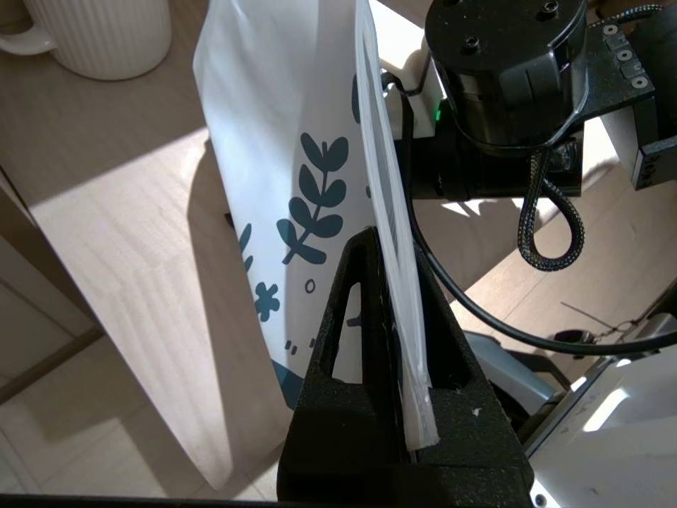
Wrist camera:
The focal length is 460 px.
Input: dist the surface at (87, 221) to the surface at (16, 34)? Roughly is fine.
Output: ~5 inches
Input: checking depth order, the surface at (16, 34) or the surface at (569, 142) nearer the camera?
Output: the surface at (569, 142)
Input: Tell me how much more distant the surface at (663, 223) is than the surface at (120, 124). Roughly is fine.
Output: ~42 inches
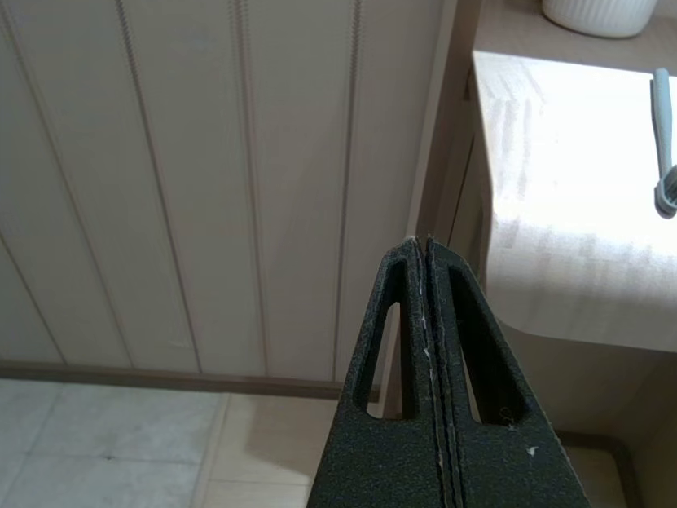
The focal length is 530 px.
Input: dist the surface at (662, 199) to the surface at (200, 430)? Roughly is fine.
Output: ~38 inches
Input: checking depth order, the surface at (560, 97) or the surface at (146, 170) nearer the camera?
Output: the surface at (560, 97)
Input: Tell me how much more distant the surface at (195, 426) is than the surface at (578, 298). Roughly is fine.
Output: ~31 inches
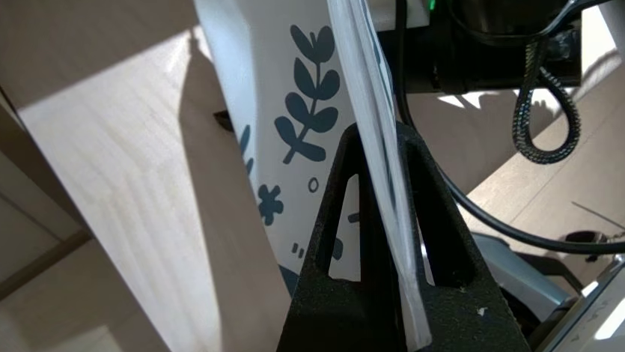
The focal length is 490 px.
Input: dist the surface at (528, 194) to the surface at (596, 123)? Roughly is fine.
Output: ~13 inches
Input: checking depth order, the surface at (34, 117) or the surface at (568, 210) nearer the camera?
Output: the surface at (34, 117)
